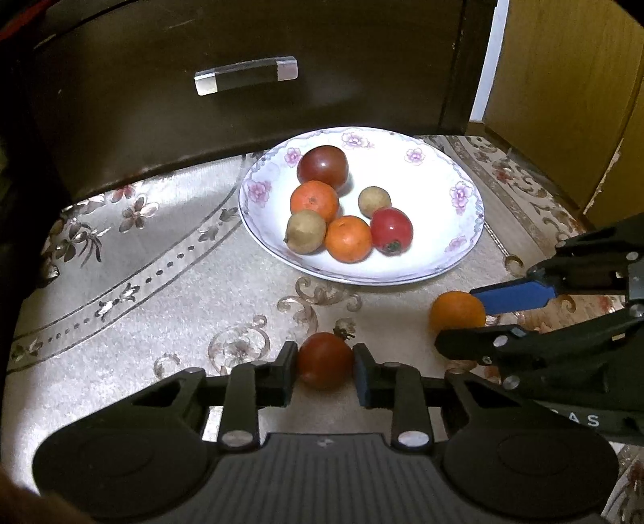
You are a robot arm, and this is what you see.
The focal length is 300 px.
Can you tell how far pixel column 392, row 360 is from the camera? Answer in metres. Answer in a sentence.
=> Measured from the camera, pixel column 392, row 360 is 0.17 meters away.
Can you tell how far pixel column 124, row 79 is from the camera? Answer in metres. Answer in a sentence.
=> Measured from the camera, pixel column 124, row 79 is 0.17 meters away.
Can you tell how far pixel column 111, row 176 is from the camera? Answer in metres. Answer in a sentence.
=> Measured from the camera, pixel column 111, row 176 is 0.24 meters away.
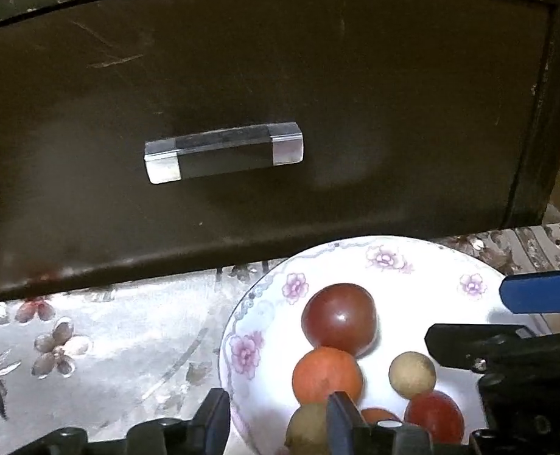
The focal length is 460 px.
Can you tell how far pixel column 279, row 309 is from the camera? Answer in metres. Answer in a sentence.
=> Measured from the camera, pixel column 279, row 309 is 0.26 meters away.
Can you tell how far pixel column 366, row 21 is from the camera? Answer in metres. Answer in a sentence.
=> Measured from the camera, pixel column 366, row 21 is 0.24 meters away.
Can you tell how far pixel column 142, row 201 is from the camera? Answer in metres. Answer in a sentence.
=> Measured from the camera, pixel column 142, row 201 is 0.28 meters away.
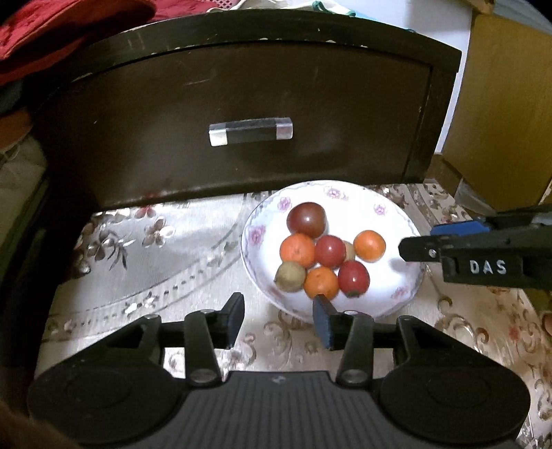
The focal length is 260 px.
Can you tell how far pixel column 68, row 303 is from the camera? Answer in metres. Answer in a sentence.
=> Measured from the camera, pixel column 68, row 303 is 0.21 meters away.
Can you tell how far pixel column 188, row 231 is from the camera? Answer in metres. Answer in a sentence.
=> Measured from the camera, pixel column 188, row 231 is 0.29 meters away.
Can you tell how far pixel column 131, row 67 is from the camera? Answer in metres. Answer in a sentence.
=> Measured from the camera, pixel column 131, row 67 is 0.18 meters away.
